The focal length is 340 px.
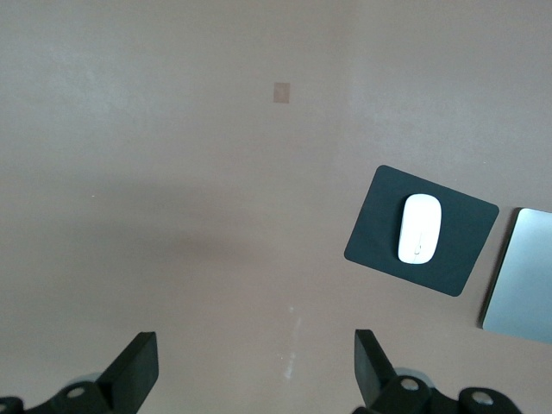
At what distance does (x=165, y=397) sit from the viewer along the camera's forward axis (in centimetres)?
59.9

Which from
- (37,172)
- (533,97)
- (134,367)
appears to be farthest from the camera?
(37,172)

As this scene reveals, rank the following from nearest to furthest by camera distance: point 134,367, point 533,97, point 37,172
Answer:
point 134,367, point 533,97, point 37,172

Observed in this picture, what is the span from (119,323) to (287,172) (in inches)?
15.47

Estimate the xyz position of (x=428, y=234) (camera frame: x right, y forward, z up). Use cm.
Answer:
(22.8, 50.8, -3.6)

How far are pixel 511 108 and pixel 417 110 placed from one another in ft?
0.46

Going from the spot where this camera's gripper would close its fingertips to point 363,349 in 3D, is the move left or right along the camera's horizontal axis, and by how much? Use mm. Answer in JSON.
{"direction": "right", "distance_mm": 43}

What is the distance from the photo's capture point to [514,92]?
49.5 centimetres

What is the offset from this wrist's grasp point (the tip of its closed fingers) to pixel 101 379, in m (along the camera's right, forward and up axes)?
(-0.052, -0.048, 0.003)

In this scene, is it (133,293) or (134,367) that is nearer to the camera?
(134,367)

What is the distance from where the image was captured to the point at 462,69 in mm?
492

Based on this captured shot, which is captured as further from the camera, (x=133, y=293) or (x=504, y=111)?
(x=133, y=293)

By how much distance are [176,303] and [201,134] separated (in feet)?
0.94

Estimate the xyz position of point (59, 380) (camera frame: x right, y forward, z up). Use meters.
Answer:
(-0.397, 0.601, -0.309)

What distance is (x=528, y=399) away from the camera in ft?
1.87

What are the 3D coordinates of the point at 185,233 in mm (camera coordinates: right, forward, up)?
(-154, 548, -37)

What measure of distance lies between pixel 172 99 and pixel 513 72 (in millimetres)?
513

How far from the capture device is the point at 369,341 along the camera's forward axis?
13.5cm

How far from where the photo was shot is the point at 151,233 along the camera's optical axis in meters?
0.55

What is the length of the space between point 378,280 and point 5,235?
0.63 meters

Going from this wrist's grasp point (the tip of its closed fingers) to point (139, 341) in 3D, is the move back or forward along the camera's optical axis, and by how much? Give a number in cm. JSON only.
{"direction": "back", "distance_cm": 2.4}

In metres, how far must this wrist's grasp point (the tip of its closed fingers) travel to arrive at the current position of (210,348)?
0.46

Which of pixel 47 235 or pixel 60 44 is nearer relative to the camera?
pixel 60 44

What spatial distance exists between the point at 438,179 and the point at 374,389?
18.52 inches

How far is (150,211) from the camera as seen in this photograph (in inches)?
21.43

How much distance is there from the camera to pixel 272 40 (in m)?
0.50

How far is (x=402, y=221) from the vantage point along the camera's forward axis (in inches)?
20.32
